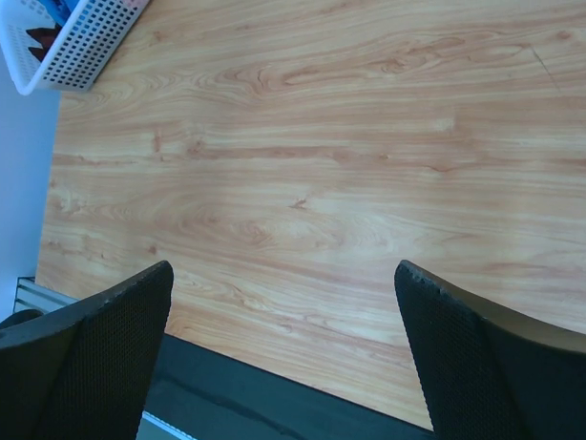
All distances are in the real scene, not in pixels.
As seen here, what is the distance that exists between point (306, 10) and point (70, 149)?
1.747 ft

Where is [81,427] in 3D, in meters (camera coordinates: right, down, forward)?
(-0.048, 0.047, 0.082)

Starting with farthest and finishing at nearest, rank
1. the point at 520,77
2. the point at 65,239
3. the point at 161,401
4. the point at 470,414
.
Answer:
the point at 65,239
the point at 161,401
the point at 520,77
the point at 470,414

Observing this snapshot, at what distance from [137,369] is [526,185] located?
339 mm

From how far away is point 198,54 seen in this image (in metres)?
0.547

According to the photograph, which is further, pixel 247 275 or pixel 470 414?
pixel 247 275

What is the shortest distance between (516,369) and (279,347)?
1.277 feet

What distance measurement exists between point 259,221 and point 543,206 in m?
0.298

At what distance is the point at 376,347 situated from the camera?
379 millimetres

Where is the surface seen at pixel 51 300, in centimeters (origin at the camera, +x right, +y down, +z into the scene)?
(-46.6, 15.4, 69.6)

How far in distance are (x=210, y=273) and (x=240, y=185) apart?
126mm

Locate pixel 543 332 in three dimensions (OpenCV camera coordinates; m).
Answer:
(0.053, 0.024, 0.078)

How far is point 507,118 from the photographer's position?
1.102 ft

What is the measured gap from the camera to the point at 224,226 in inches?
19.46

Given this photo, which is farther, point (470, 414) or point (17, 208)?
point (17, 208)

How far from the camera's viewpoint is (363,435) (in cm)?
37.6

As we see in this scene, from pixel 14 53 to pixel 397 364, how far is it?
79.9 centimetres

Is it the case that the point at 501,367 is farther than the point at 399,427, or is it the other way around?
the point at 399,427

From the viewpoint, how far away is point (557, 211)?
0.312m

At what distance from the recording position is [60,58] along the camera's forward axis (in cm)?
58.3

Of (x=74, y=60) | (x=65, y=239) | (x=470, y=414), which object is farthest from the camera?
(x=65, y=239)

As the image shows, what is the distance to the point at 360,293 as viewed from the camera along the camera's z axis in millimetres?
393

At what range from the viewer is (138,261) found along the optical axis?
578 millimetres
